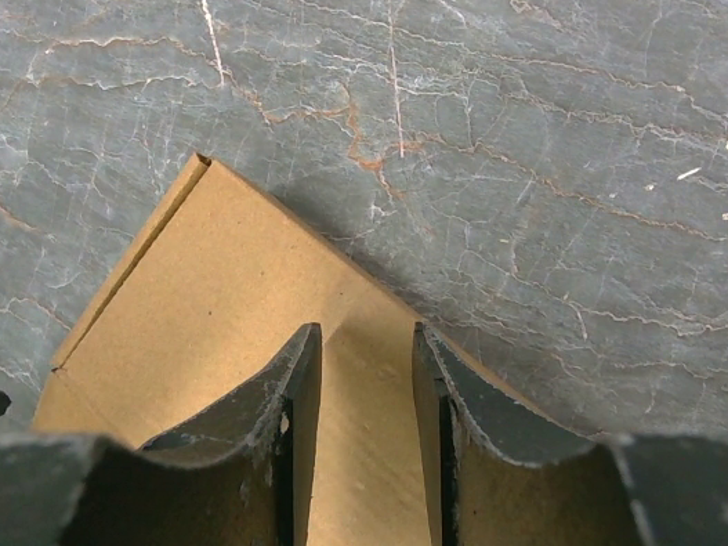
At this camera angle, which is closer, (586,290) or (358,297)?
(358,297)

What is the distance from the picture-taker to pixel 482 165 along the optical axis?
0.671 ft

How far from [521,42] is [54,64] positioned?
222mm

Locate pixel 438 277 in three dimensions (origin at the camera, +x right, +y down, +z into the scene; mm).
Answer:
(28, 2, 205)

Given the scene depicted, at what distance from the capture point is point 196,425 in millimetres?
83

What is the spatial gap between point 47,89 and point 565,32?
0.241m

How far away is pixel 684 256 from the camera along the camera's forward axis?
7.19 inches

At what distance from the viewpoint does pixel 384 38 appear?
220mm

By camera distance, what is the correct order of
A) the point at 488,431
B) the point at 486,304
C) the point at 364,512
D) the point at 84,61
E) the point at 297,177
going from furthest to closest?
the point at 84,61 > the point at 297,177 > the point at 486,304 > the point at 364,512 > the point at 488,431

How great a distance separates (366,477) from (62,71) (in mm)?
242

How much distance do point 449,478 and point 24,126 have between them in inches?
10.70

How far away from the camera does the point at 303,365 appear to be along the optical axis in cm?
12.3

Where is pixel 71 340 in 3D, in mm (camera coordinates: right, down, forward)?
(-99, 23, 184)

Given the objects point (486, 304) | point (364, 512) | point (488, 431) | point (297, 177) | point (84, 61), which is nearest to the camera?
point (488, 431)

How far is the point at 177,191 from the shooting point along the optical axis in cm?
18.3

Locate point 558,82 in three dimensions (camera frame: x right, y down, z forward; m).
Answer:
(0.073, -0.071, 0.200)

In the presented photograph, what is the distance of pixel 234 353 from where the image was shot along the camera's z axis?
6.65 inches

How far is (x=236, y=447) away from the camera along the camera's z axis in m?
0.073

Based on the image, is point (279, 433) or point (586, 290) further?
point (586, 290)

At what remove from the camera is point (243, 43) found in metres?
0.238

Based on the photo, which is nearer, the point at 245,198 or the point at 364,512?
the point at 364,512

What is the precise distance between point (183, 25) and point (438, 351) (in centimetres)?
20.7
